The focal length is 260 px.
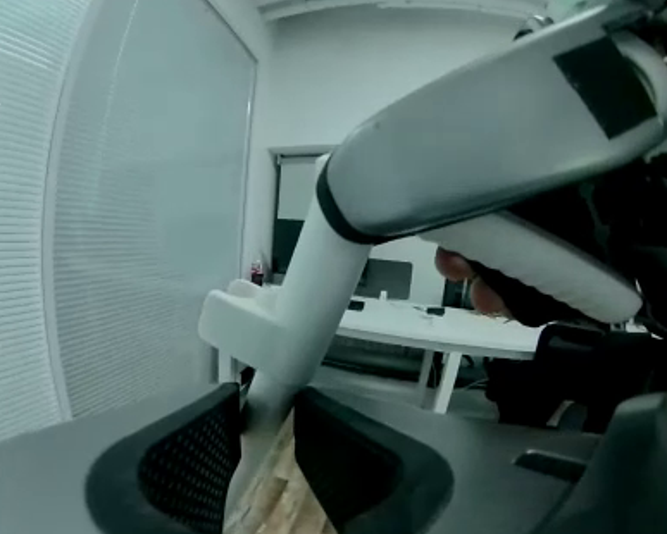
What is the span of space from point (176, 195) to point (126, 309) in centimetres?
53.8

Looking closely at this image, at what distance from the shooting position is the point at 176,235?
101.2 cm

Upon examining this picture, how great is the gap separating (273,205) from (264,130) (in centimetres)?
59.4

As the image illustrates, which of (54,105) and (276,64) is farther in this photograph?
(276,64)

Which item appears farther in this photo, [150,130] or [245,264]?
[245,264]

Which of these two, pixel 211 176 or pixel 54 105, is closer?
pixel 54 105

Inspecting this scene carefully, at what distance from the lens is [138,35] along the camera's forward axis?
1.945 feet

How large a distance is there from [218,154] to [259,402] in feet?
4.768

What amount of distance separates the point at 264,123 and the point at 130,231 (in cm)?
137.0

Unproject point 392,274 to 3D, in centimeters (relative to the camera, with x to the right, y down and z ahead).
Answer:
(36.7, 4.9, 165.2)

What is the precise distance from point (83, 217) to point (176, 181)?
0.473m

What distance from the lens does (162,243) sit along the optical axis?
0.938 metres

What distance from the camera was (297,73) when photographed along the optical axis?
1713 millimetres

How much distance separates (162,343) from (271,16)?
233.4cm

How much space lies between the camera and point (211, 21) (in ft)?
3.147

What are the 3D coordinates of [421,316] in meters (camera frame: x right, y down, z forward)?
(0.468, 0.258, 1.383)

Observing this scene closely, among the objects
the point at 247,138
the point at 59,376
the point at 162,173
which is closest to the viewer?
the point at 59,376

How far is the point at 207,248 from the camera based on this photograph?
126.3cm

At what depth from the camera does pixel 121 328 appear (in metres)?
0.756

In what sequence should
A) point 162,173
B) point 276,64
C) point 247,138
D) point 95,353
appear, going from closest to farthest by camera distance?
point 95,353 < point 162,173 < point 247,138 < point 276,64

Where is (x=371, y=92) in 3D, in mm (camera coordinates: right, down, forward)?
(315, -1230, 1662)

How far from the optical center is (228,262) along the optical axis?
1482 millimetres

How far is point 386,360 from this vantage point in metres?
2.359
